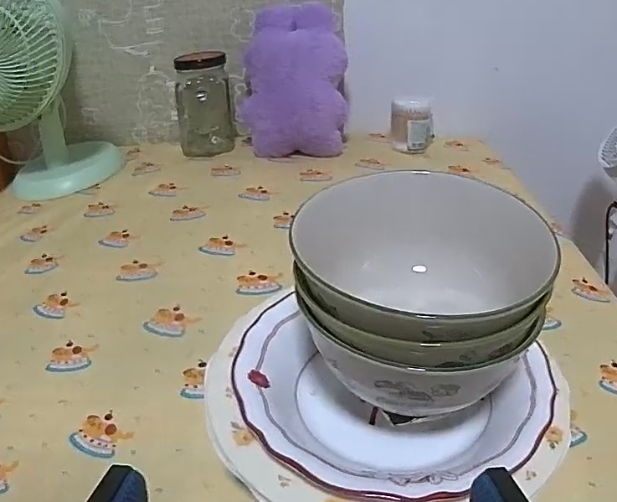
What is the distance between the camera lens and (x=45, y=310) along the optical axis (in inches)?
15.77

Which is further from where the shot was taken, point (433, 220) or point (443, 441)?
point (433, 220)

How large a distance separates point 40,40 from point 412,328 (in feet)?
1.706

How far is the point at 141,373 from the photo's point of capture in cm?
33.5

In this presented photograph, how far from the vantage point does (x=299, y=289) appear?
8.92 inches

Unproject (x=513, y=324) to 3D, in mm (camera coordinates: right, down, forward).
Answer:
(81, 27, 191)

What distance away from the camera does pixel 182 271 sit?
0.444 m

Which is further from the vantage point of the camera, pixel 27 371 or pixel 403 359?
pixel 27 371

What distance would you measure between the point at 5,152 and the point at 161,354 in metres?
0.616

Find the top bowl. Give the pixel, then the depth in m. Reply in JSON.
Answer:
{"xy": [420, 268], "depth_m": 0.271}

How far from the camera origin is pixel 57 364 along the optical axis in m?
0.342

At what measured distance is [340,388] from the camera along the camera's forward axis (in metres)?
0.287

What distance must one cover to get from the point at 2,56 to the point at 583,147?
86.0 centimetres

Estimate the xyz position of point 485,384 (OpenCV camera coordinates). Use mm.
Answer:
(78, 56, 211)

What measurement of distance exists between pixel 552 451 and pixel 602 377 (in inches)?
5.31

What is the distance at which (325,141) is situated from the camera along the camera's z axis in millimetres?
663

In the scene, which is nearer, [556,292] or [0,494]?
[0,494]

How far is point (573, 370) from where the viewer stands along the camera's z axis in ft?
1.074
